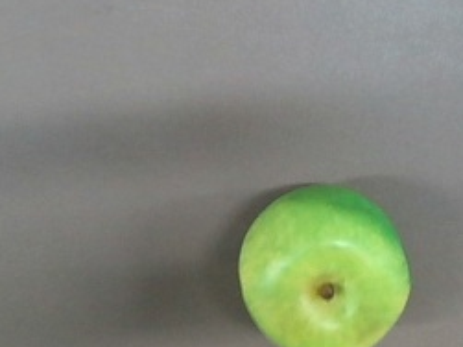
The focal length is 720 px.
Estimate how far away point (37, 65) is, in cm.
36.7
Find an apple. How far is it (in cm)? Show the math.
Location: (323, 264)
Edges: (262, 211), (385, 334)
Size in pixels = sqrt((385 - 262)**2 + (334 - 211)**2) = 174 px
Physical size ~ 7.9 cm
Distance = focal length * physical size / size in pixels = 720 * 7.9 / 174 = 32.7 cm
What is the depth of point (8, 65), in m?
0.367
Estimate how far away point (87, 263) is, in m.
0.383
